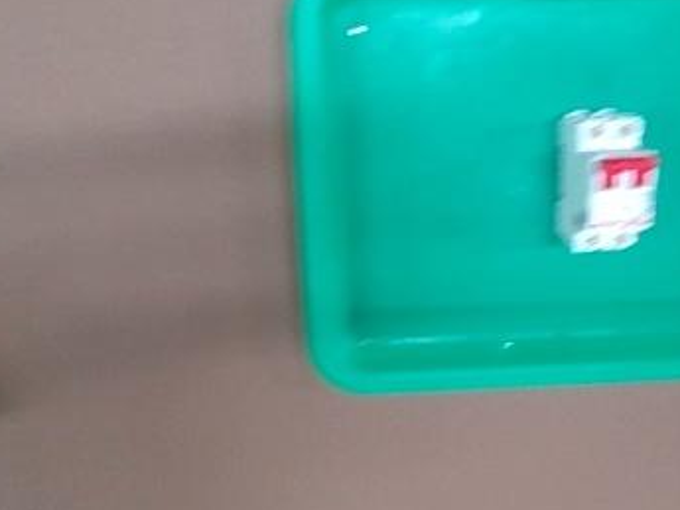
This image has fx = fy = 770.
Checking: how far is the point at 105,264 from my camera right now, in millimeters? around 493 mm
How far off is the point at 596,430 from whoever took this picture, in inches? around 20.7 in
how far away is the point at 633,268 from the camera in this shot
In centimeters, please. around 49.5 cm
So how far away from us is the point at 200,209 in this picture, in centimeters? around 48.4 cm
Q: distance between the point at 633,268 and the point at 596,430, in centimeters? around 12.1 cm
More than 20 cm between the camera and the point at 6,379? yes
